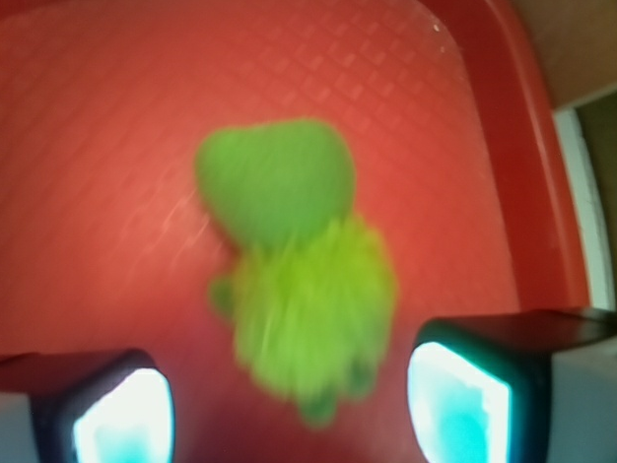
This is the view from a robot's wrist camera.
**What is the distance between the camera and the spot at (605, 153)? Reply in plain English.**
The photo places the spot at (605, 153) at a depth of 12.1 cm.

**Quick one: depth of the spot at (130, 338)? Reply in plain English.**
The range from the camera to the spot at (130, 338) is 8.8 cm.

**Find the distance between the spot at (450, 148) and the camera. Reply in plain English.**
As far as I can tell, the spot at (450, 148) is 11.7 cm from the camera.

